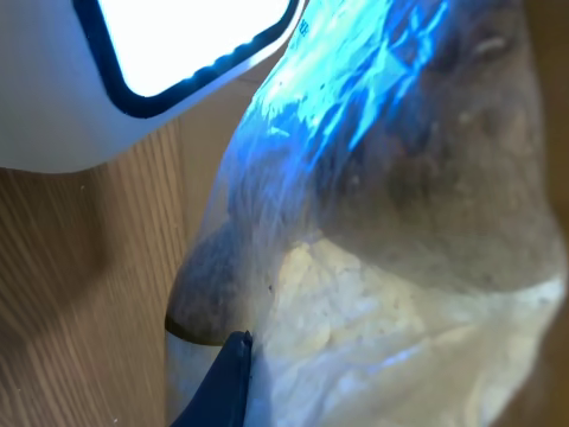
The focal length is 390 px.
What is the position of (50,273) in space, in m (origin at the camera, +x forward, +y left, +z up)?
(0.177, 0.113, -0.029)

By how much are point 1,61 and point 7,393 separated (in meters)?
0.164

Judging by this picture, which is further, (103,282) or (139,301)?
(139,301)

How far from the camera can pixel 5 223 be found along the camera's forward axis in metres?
0.147

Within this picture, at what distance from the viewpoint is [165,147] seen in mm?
246

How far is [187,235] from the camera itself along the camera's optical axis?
31.4 cm

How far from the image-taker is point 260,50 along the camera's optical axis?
13.7 centimetres

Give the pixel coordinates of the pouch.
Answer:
(414, 237)

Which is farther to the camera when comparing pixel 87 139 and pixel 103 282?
pixel 103 282

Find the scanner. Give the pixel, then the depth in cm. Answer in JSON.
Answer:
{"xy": [57, 82], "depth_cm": 8.8}

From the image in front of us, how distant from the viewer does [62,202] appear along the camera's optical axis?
0.173 metres

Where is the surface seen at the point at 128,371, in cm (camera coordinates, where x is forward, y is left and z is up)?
(27.7, 11.6, -11.8)

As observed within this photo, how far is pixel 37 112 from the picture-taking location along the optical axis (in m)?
0.092

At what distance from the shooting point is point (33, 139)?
0.098 meters

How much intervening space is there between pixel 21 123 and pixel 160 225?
7.00 inches

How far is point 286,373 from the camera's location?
7.1cm

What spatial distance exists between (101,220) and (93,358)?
0.302ft
